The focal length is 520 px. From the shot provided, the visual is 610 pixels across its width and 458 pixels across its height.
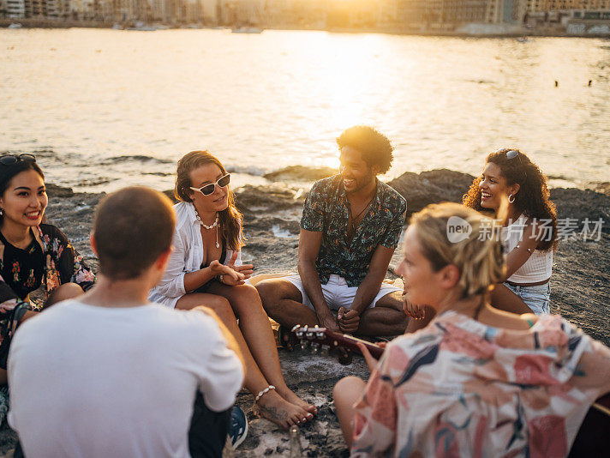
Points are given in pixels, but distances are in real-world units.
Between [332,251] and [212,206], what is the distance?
100cm

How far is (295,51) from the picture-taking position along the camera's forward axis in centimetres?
7349

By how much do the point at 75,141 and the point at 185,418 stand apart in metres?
14.7

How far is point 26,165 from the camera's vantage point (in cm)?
286

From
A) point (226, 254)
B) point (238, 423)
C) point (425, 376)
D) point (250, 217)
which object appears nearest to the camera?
point (425, 376)

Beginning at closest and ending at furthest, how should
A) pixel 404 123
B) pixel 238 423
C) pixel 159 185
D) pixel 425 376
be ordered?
pixel 425 376 → pixel 238 423 → pixel 159 185 → pixel 404 123

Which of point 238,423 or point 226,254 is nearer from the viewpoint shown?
point 238,423

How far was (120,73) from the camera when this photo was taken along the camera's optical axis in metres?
34.2

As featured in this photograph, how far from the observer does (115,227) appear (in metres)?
1.60

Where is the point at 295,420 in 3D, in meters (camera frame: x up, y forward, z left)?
(-1.01, 2.74, 0.05)

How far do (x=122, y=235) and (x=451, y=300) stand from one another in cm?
110

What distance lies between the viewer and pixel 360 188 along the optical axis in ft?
12.2

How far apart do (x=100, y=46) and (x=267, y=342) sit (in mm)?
67182

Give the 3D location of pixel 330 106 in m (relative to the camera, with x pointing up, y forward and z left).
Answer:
(5.63, 23.95, -1.16)

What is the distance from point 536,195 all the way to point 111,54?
178 ft

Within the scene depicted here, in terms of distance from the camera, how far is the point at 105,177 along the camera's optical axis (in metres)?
10.9

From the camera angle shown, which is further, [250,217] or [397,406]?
[250,217]

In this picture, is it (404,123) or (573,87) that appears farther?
(573,87)

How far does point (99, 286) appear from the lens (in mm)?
1642

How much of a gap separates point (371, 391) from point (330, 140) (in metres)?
15.1

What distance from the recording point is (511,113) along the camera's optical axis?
70.8 ft

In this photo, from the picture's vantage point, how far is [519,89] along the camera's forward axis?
96.6 feet

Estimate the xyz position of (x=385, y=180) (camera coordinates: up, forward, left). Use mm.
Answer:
(918, 9879, -1517)
